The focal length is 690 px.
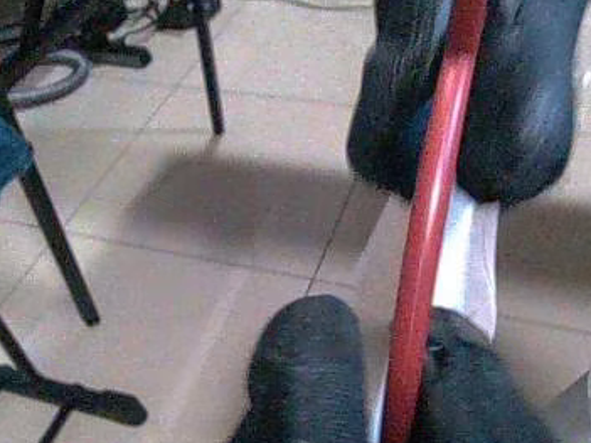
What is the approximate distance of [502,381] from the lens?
71 mm

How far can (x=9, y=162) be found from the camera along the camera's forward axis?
0.756 m

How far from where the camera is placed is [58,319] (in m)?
1.227

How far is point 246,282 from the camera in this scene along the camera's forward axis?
3.939ft

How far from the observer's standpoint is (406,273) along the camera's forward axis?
75 mm

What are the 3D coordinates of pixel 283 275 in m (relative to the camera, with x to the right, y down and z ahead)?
(-0.020, 0.097, 1.203)

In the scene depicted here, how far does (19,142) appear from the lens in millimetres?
756

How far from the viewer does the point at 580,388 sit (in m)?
0.435

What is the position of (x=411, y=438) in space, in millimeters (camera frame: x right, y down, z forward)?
(12, 23, 70)

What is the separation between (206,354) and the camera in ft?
3.627

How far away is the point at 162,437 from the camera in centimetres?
101.6
